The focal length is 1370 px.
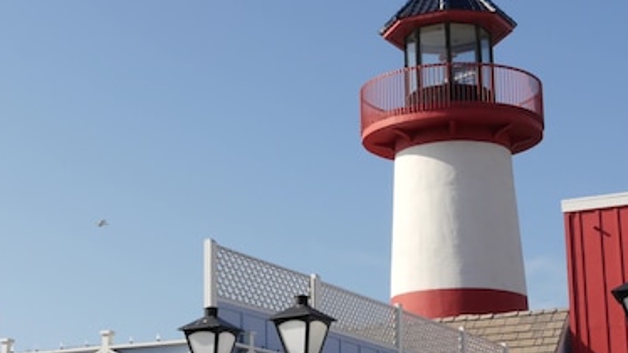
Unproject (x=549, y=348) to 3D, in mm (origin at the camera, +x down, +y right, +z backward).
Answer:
(2733, 3740, -21997)

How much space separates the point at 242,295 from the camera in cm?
1409

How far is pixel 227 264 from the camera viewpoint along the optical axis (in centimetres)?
1387

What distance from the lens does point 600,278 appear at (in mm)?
22663

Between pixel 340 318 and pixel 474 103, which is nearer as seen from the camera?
pixel 340 318

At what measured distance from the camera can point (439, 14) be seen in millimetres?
25531

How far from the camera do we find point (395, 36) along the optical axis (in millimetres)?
26352

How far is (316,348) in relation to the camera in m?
10.4

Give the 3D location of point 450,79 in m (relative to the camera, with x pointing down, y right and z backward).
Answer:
(-1.77, 2.50, -25.19)

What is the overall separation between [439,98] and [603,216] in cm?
383

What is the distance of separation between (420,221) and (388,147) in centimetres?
200

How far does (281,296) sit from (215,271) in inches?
62.0

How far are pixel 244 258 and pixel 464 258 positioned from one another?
10830 mm

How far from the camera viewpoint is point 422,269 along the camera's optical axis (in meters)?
24.7

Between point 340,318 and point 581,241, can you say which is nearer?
point 340,318

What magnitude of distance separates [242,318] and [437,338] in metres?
5.09

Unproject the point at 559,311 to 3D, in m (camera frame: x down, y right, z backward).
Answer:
(2.23, 4.05, -22.82)

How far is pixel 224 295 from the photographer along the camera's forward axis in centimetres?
1368

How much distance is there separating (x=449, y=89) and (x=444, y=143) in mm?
982

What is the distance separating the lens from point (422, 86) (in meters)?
25.2
